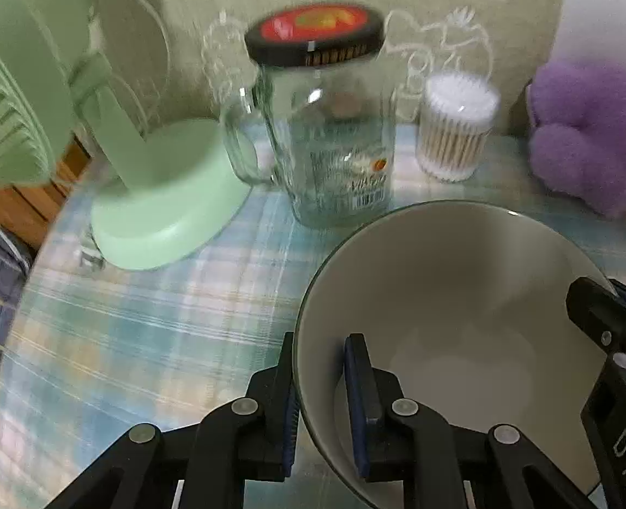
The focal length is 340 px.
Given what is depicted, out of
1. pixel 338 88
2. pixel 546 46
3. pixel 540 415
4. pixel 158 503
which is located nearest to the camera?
pixel 158 503

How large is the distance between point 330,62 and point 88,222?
11.22 inches

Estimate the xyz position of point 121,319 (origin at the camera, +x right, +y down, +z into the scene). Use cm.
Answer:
(-14.6, 4.9, 22.2)

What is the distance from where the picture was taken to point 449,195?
24.2cm

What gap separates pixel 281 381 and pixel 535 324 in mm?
115

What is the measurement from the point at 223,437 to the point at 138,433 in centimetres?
2.1

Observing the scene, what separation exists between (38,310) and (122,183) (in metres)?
0.15

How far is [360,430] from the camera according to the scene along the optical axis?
2.82 inches

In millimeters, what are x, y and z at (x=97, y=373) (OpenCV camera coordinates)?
(-159, 88, 199)

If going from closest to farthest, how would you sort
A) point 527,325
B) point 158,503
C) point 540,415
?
point 158,503
point 540,415
point 527,325

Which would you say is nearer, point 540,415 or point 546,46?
point 540,415

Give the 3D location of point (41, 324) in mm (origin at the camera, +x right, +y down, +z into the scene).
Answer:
(-249, 64, 227)

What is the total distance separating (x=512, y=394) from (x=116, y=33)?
401 millimetres

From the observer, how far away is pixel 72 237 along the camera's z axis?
0.28 metres

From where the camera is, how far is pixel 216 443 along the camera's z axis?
0.06 meters

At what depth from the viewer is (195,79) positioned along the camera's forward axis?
0.935 ft

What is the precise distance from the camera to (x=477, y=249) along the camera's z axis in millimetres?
131

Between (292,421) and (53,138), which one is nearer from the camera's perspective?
(292,421)

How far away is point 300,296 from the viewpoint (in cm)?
21.4

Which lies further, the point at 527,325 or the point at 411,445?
the point at 527,325

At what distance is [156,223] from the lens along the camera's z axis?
0.795 feet

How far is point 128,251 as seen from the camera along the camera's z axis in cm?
24.2

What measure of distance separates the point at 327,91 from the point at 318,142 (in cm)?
3.0
